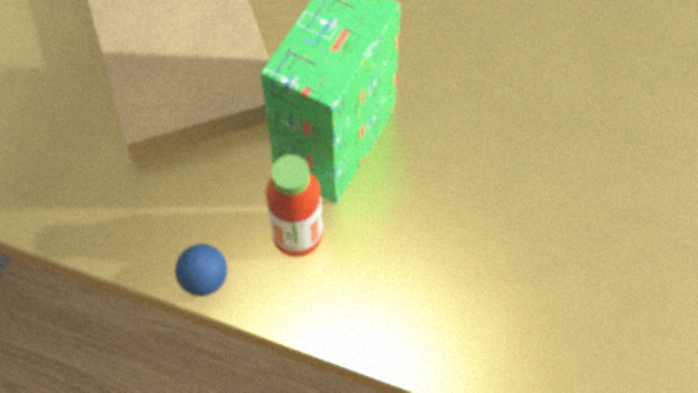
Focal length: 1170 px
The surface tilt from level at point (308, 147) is 90°.
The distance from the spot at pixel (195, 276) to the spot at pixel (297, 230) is 9.4 cm.
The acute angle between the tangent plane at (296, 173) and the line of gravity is 90°.
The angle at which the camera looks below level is 65°.
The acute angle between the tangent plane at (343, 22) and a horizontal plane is 0°.
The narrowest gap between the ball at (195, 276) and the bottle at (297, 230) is 4.7 cm.
